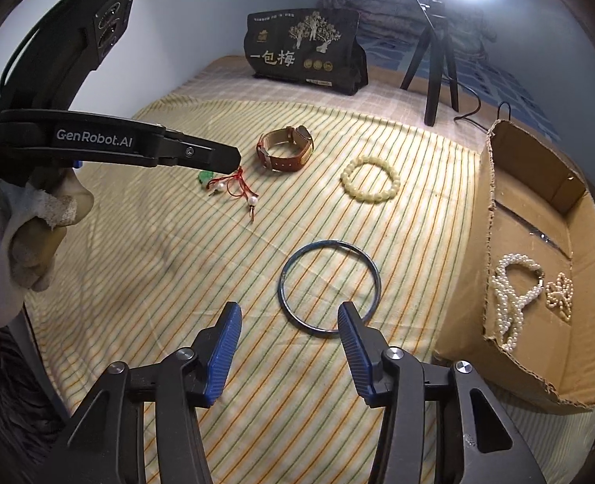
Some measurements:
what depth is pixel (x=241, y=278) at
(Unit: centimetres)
17.4 cm
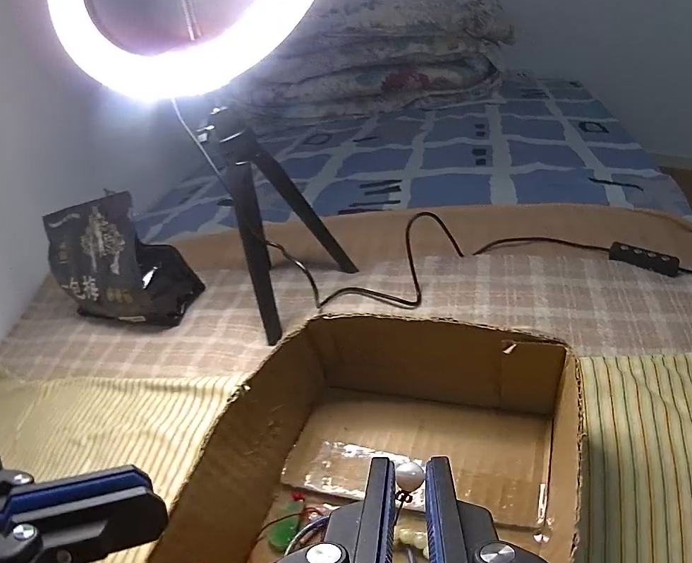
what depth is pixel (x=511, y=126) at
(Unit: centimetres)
79.3 cm
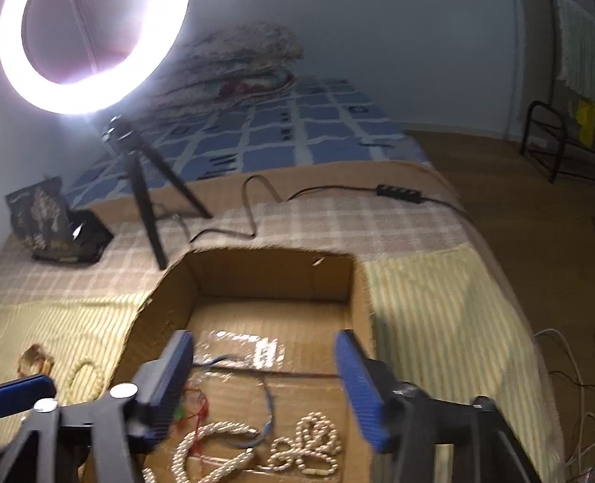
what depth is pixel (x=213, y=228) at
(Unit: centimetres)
38.0 cm
